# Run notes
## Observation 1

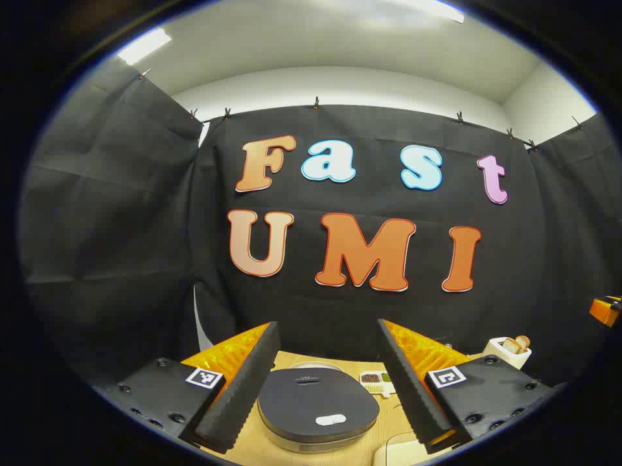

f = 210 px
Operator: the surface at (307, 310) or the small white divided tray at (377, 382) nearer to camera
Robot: The small white divided tray at (377, 382).
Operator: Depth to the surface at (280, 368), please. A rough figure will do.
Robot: 63 cm.
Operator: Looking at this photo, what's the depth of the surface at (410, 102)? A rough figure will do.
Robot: 84 cm.
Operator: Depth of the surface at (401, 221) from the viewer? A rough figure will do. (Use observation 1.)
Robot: 70 cm.
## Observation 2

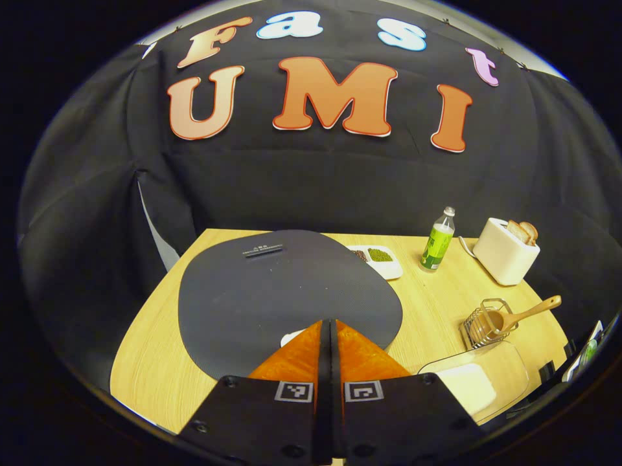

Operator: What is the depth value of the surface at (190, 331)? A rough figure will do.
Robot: 15 cm.
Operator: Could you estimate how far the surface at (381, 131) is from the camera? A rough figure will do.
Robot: 50 cm.
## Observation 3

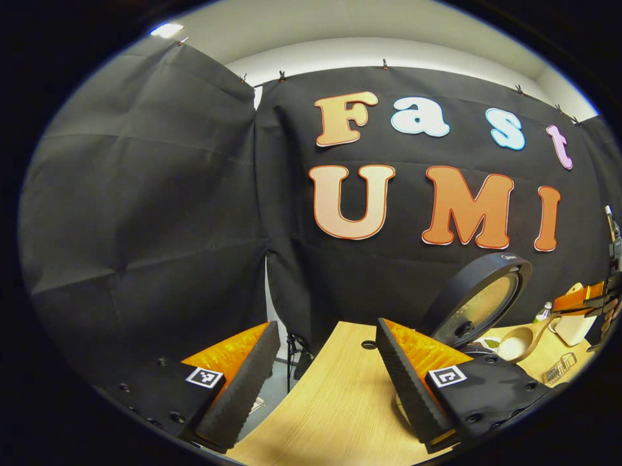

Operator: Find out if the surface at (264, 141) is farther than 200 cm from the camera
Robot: Nope.
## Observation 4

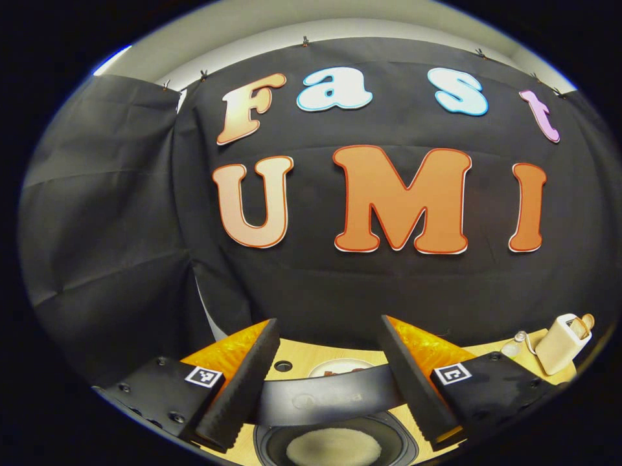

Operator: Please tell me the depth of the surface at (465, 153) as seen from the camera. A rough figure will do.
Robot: 37 cm.
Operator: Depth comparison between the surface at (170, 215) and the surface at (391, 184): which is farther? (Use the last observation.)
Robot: The surface at (170, 215).
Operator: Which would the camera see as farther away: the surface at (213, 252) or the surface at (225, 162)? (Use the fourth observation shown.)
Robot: The surface at (213, 252).
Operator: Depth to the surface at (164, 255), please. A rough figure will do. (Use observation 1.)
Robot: 78 cm.
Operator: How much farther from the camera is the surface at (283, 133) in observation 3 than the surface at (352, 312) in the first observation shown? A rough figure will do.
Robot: 17 cm.
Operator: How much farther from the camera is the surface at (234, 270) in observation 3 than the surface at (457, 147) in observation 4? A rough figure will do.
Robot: 35 cm.
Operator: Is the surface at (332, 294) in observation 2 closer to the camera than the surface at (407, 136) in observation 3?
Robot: Yep.
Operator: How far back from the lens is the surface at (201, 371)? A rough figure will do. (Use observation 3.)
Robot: 7 cm.
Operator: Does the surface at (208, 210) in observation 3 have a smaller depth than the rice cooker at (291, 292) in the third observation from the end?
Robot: Nope.
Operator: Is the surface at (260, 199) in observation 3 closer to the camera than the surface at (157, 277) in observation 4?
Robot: Nope.
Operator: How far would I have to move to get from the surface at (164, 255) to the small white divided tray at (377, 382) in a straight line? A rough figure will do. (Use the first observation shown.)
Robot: 103 cm.
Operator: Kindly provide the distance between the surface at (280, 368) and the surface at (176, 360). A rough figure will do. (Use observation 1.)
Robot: 62 cm.
